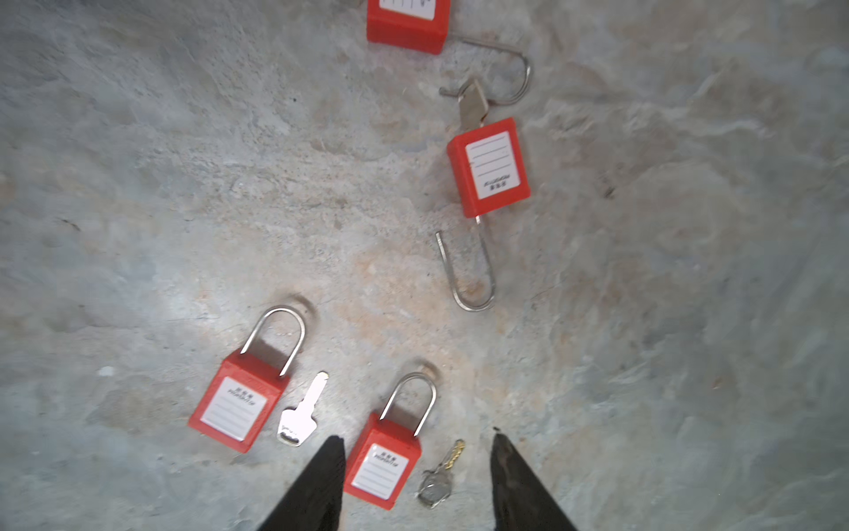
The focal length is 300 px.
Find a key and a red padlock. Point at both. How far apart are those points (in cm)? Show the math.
Key: at (296, 426), depth ≈ 20.7 cm
Red padlock: at (402, 23), depth ≈ 16.3 cm
Gap in the image plane ≈ 23.7 cm
Depth gap = 20.7 - 16.3 = 4.4 cm
Distance = √(gap in the image plane² + depth gap²) = √(23.7² + 4.4²) = 24.1 cm
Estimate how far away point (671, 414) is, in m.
0.242
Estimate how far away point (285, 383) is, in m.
0.191
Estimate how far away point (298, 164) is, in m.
0.185
